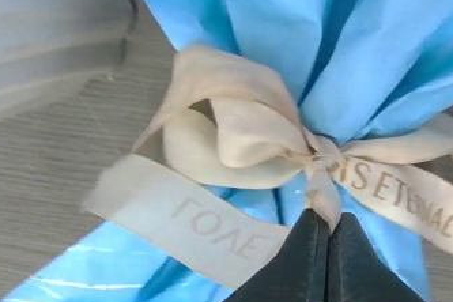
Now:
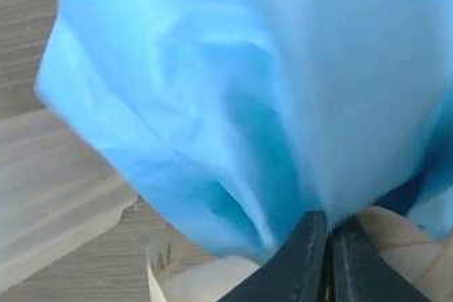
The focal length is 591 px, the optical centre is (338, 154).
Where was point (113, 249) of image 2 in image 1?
[62, 126]
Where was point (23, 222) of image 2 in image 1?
[1, 44]
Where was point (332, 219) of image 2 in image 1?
moved
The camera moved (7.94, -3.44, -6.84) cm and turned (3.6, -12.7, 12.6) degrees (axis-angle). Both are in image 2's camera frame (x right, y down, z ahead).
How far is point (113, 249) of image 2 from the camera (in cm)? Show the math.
Same point in image 1: (62, 126)
Lens distortion: small
Without the rotation = (62, 126) rotated by (-3.6, 12.7, -12.6) degrees = (212, 207)
Disparity in x = 212 - 113 = 99 px
Pixels from centre = 212 - 338 = -126 px
Depth = (focal length · move right - pixels from centre · move ahead) / disparity = (591 · 7.94 - (-126) · (-6.84)) / 99 = (4692.54 - 861.84) / 99 = 3830.7 / 99 = 38.7 cm
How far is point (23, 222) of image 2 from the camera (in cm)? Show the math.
Same point in image 1: (1, 44)
Lens distortion: small
Without the rotation = (1, 44) rotated by (-3.6, 12.7, -12.6) degrees = (148, 145)
Disparity in x = 148 - 23 = 125 px
Pixels from centre = 148 - 338 = -190 px
Depth = (focal length · move right - pixels from centre · move ahead) / disparity = (591 · 7.94 - (-190) · (-6.84)) / 125 = (4692.54 - 1299.6) / 125 = 3392.94 / 125 = 27.1 cm
